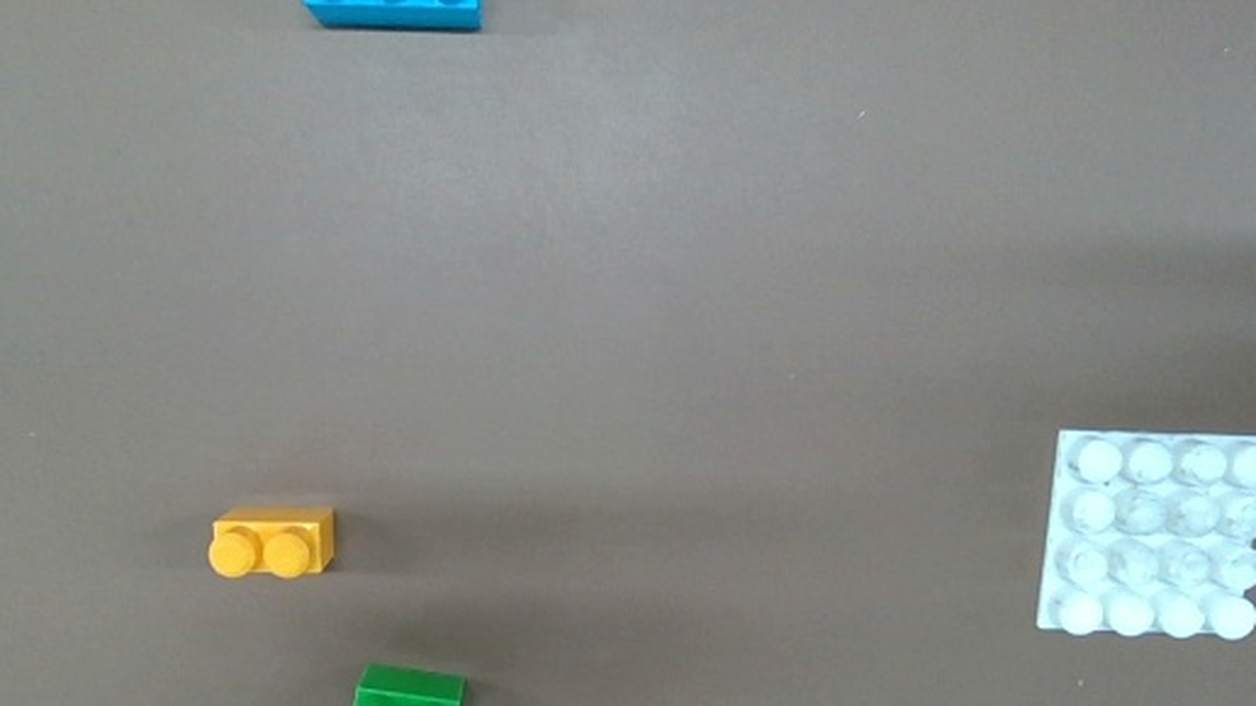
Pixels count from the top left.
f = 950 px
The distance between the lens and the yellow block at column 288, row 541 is 52.8 centimetres.
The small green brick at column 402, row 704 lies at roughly 55.5 centimetres from the camera.
